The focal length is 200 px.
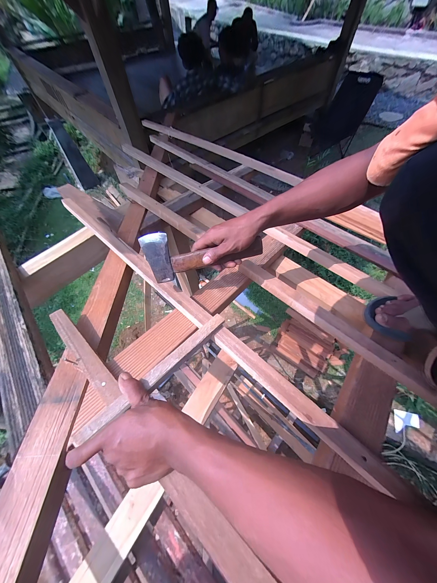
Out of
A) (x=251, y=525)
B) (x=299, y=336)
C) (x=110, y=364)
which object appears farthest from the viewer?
(x=299, y=336)

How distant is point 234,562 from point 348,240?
2.511 feet

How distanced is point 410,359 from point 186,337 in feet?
1.713

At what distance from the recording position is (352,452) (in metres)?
0.300

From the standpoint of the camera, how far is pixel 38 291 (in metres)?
0.732

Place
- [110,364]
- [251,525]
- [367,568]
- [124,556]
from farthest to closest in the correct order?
[124,556] > [110,364] > [251,525] > [367,568]

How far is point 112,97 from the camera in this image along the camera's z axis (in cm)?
129.6

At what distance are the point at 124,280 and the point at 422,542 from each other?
0.555 meters

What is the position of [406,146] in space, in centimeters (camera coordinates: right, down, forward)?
(23.2, -17.9, 24.4)

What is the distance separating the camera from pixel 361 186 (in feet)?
1.123

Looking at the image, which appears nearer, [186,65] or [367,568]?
[367,568]

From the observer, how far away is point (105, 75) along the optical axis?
115.6cm

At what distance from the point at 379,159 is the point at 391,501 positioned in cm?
38.8

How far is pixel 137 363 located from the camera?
371 millimetres

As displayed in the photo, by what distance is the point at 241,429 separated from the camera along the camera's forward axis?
7.266ft

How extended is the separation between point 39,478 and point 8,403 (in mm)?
153

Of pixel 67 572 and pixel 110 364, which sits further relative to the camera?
pixel 67 572

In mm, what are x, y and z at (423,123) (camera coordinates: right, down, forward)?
(237, -194, 228)

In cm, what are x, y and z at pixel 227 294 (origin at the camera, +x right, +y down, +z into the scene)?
(2.1, 0.7, 48.9)

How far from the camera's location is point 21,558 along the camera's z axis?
0.229m

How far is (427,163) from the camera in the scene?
233 mm

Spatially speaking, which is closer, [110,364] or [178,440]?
[178,440]

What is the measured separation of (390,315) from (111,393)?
596mm
